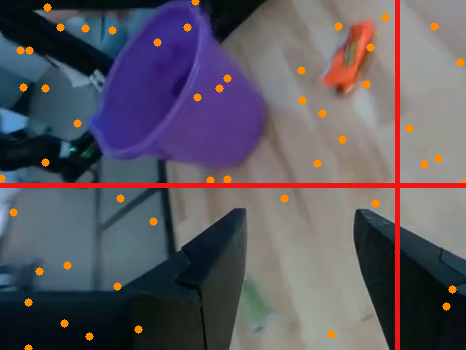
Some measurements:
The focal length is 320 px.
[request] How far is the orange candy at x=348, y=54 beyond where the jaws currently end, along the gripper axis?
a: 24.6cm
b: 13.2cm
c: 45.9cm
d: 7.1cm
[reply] a
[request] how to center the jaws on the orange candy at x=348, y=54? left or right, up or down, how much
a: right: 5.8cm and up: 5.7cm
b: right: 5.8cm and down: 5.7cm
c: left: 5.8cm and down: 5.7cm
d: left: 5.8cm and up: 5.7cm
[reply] a
